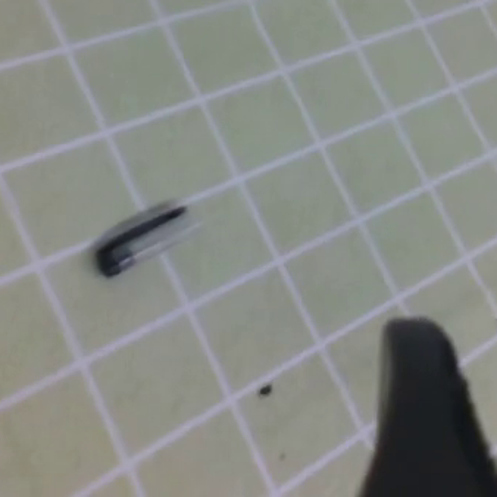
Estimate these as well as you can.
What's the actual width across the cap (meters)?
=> Measured across, the cap comes to 0.018 metres.
